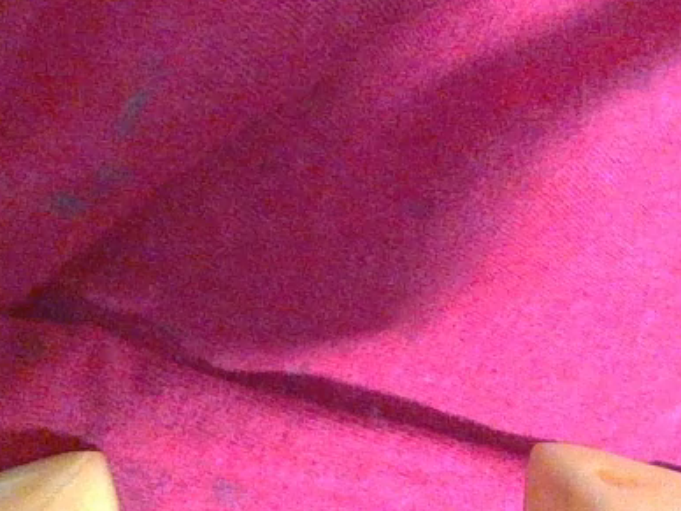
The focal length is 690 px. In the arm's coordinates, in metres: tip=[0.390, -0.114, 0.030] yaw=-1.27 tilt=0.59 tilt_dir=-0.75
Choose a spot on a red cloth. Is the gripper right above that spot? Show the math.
Red cloth: pixel (306, 160)
Spot straight below the gripper: (292, 457)
Gap right in the picture ≈ 0.003 m
Gap up in the picture ≈ 0.043 m
Picture right, in the arm's axes = (cos(yaw), sin(yaw)) = (cos(-1.27), sin(-1.27)) = (0.296, -0.955)
Picture up, in the arm's axes = (-sin(yaw), cos(yaw)) = (0.955, 0.296)
Move = gap right × picture right + gap up × picture up = 0.003 × (0.296, -0.955) + 0.043 × (0.955, 0.296) = (0.042, 0.010) m
Goal = tip + move = (0.390, -0.114) + (0.042, 0.010) = (0.432, -0.104) m
Distance to move = √(0.042² + 0.010²) = 0.043 m
Lined up (within 0.02 m)? 0.043 ≥ 0.02, so no
